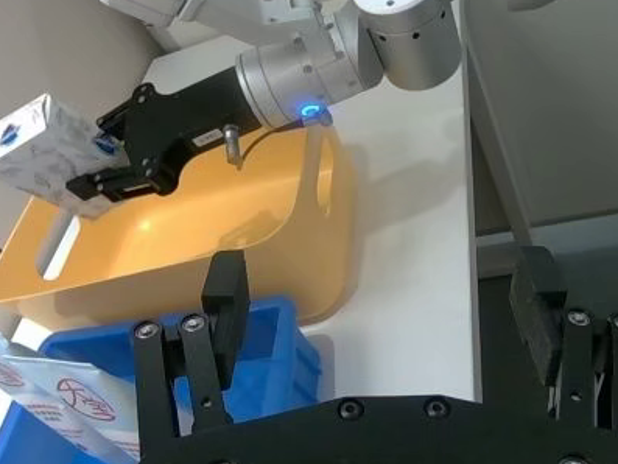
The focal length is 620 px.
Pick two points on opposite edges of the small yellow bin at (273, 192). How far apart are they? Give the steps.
Real size ≈ 29.0 cm
Edges: (12, 233), (352, 222)
Apparent size = √((352 - 12)² + (233 - 222)²) = 340 px
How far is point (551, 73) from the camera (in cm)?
97.3
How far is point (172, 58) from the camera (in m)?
0.97
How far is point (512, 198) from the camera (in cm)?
118.7
